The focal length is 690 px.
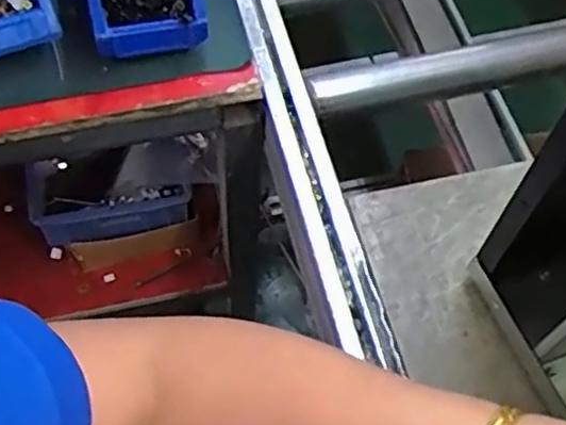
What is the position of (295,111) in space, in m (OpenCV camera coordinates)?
(0.011, -0.094, 0.654)

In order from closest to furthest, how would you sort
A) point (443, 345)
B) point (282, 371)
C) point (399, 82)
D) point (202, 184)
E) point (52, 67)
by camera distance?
1. point (282, 371)
2. point (443, 345)
3. point (52, 67)
4. point (399, 82)
5. point (202, 184)

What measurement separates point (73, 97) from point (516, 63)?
1.422ft

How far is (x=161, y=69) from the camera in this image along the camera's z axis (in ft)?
2.06

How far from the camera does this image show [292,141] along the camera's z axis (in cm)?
64.2

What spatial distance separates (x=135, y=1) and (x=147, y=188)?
1.049 ft

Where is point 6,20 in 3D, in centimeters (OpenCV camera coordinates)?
(-24.3, -16.8, 60.2)

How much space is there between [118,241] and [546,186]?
0.64 meters

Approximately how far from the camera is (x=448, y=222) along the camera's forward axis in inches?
23.26

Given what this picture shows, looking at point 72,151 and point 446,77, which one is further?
point 446,77

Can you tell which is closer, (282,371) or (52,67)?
(282,371)

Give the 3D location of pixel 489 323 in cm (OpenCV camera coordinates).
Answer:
(16.1, 8.7, 55.0)

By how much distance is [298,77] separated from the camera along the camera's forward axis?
2.173ft

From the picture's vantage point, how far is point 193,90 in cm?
63.4

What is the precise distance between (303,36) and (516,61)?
45.2 cm

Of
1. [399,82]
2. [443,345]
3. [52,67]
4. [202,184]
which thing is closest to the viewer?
[443,345]

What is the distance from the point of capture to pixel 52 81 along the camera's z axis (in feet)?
2.03

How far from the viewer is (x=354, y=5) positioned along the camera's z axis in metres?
1.10

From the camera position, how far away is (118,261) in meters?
0.97

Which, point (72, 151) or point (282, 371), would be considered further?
point (72, 151)

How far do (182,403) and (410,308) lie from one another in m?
0.27

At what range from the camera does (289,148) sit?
0.64 meters

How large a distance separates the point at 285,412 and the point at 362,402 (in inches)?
1.38
